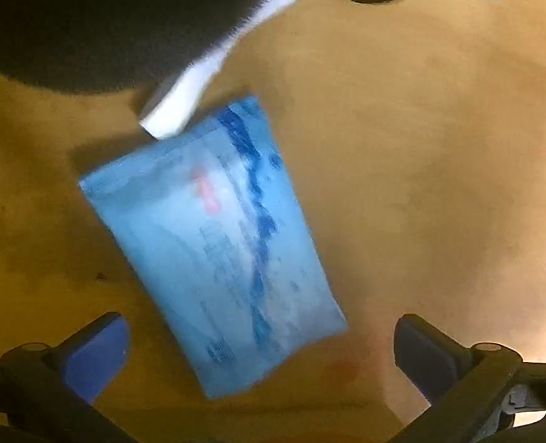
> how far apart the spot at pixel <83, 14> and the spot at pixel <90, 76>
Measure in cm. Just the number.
2.1
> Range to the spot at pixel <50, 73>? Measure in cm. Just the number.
11.4
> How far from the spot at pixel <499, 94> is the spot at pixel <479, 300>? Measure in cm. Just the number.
13.0
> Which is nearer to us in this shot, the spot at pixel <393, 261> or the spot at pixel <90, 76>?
spot at pixel <90, 76>
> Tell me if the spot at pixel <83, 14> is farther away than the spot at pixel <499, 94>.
no
